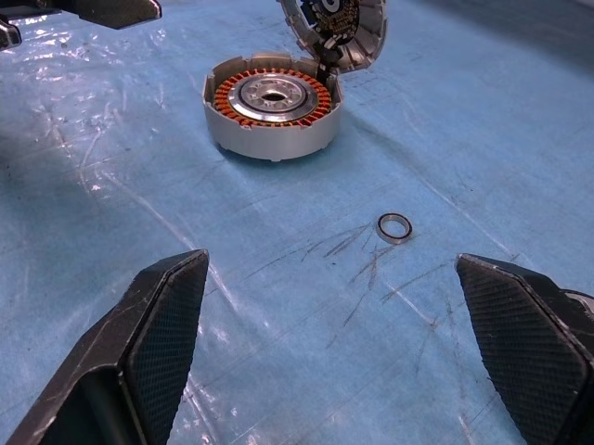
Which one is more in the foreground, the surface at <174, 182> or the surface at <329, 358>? The surface at <329, 358>
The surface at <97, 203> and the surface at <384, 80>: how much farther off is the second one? Approximately 4.1 inches
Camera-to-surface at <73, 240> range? Approximately 7.7 inches
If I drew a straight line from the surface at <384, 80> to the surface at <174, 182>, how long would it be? Approximately 8.0 inches
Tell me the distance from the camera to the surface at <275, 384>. Approximately 6.0 inches
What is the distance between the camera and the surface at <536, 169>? Approximately 9.9 inches
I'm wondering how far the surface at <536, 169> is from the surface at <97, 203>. Approximately 11.2 inches
